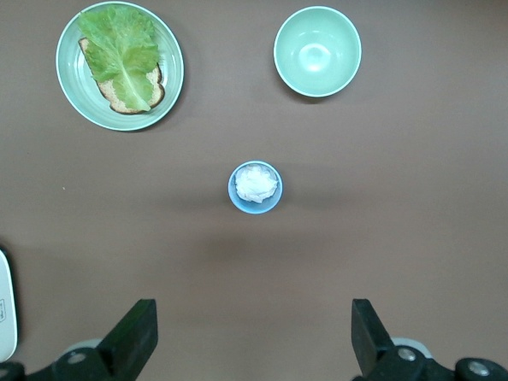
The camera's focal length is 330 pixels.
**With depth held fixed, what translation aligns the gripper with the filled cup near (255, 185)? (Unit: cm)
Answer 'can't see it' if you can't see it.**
left: 2.3 centimeters, up: 2.4 centimeters

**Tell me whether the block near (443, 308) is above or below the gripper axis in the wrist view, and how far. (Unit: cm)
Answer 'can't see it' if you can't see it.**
can't see it

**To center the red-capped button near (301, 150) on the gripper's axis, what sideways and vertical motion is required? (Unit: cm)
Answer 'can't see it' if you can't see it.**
can't see it

